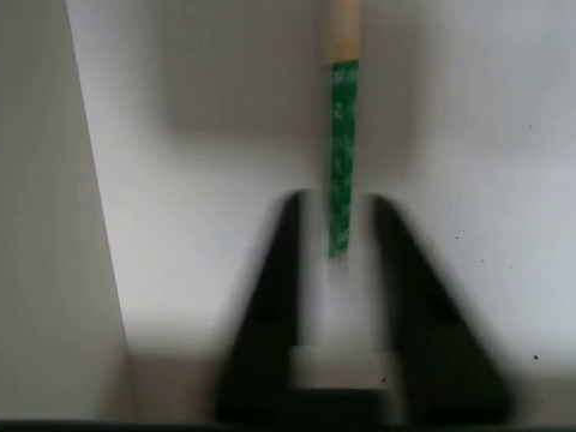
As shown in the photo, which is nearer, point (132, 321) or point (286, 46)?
point (286, 46)

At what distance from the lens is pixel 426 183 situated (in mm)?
154

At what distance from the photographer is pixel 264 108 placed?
0.150 metres

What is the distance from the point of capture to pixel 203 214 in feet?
0.565

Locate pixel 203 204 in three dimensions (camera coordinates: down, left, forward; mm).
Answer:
(-5, 36, 170)

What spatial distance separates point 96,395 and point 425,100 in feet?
0.629

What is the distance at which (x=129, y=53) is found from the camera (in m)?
0.147

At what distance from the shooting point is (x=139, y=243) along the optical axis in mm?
181

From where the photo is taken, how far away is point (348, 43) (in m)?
0.133

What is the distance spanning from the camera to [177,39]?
0.468 feet

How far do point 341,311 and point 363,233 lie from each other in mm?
44

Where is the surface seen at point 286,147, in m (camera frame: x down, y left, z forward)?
(-0.027, 0.000, 0.155)

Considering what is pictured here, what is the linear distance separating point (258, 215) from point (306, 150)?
0.117ft

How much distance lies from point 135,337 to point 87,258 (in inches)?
2.29

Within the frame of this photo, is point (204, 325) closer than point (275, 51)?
No

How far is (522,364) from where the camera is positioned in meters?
0.185

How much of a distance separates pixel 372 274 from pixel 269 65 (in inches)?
3.84

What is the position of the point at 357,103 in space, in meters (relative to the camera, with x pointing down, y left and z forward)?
(-0.041, -0.026, 0.143)

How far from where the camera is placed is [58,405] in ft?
0.529

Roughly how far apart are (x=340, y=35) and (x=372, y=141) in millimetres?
40
